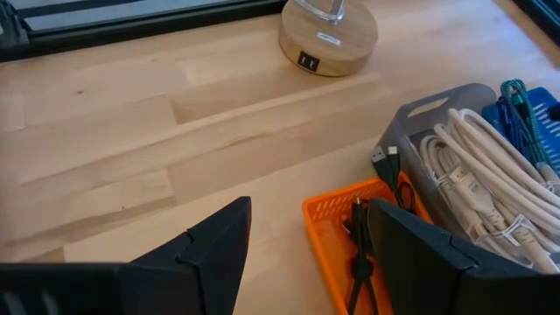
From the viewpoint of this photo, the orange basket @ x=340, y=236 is 11.7 in away.
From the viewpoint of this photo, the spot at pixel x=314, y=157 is 13.3 in away.
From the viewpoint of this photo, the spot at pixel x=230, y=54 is 15.1 in away.
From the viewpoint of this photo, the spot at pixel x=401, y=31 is 18.0 in away.
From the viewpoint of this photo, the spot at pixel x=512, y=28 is 20.0 in away.
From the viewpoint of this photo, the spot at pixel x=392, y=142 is 11.3 in away.
